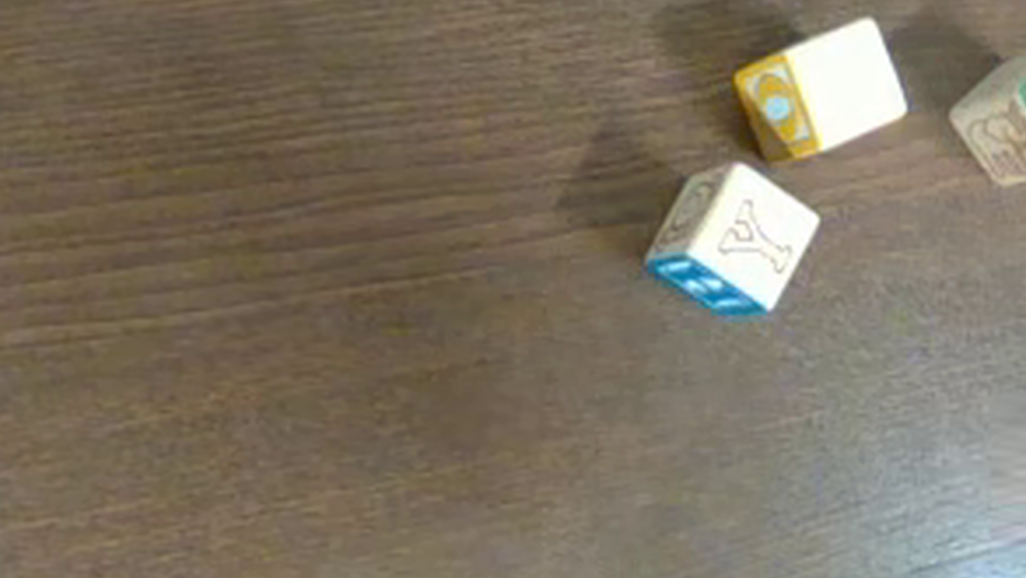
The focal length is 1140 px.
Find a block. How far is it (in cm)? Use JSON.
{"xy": [824, 92], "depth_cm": 31.7}
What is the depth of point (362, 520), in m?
0.317
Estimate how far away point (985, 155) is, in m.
0.360
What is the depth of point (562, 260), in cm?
33.2
